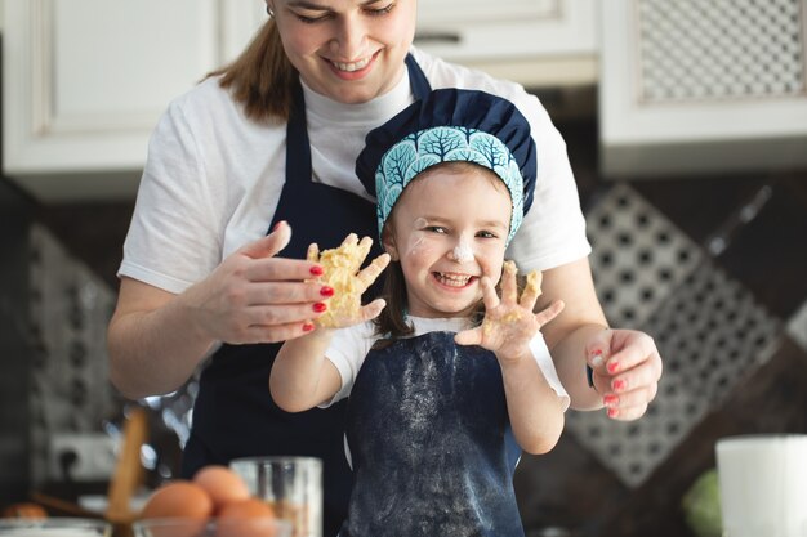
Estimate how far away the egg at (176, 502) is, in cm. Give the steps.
Opposite edges: (143, 508), (212, 508)
Real size ≈ 4.8 cm
Size in pixels = 212 - 143 = 69 px
Focal length ≈ 1220 px
Distance = focal length · real size / size in pixels = 1220 · 4.8 / 69 = 84.9 cm
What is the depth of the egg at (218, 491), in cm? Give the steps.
Opposite edges: (207, 466), (234, 502)
Real size ≈ 3.2 cm
Size in pixels = √((234 - 207)² + (502 - 466)²) = 45 px
Distance = focal length · real size / size in pixels = 1220 · 3.2 / 45 = 86.8 cm
